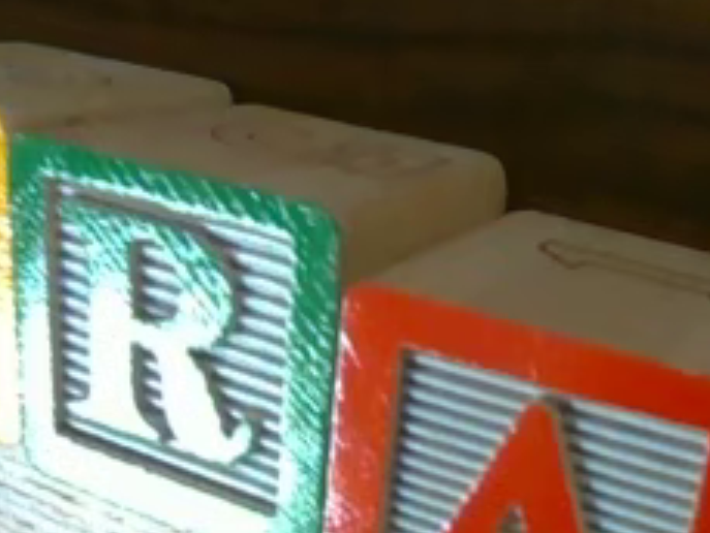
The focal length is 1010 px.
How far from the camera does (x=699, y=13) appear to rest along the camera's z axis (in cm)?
8.3

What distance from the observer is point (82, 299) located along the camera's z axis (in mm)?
82

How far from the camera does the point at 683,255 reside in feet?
0.277

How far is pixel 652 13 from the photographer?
3.34 inches

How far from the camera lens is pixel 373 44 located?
3.90 inches

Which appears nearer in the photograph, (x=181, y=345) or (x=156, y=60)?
(x=181, y=345)

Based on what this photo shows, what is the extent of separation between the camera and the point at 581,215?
0.091 m

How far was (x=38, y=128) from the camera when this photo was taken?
8.3cm

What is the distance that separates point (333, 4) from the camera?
0.100 meters

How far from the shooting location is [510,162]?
9.4 centimetres

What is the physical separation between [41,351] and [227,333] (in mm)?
19

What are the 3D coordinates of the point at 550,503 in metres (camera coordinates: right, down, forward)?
(0.013, 0.016, 0.065)

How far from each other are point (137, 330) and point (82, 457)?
0.56 inches

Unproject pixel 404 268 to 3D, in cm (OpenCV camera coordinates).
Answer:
(0.4, 0.0, 7.2)

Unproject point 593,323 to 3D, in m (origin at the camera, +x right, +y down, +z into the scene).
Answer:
(0.016, 0.004, 0.066)

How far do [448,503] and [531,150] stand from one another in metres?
0.038

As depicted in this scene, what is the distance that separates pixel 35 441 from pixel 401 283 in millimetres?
39

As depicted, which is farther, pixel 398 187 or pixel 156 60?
pixel 156 60
